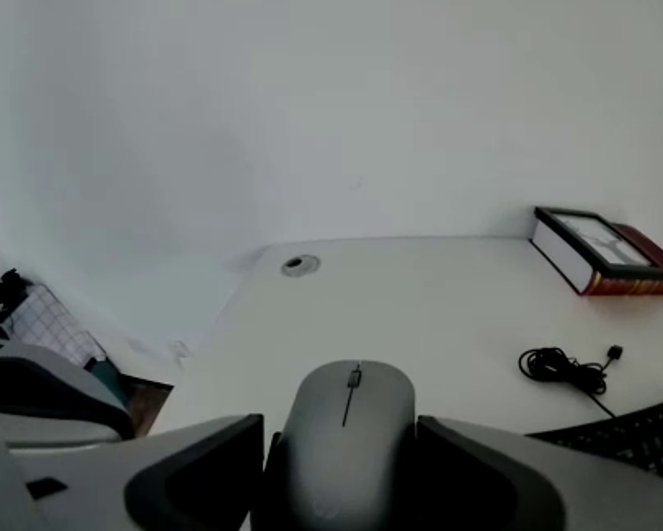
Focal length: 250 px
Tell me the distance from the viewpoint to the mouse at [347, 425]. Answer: Roughly 80 millimeters.
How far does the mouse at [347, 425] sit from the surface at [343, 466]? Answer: Roughly 16 millimeters.
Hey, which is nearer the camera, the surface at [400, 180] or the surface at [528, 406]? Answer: The surface at [528, 406].
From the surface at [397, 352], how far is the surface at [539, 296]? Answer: Roughly 217 millimeters.
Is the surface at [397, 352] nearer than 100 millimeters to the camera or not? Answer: No.
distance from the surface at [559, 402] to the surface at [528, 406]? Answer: Roughly 33 millimeters.
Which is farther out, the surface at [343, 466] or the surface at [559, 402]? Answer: The surface at [559, 402].
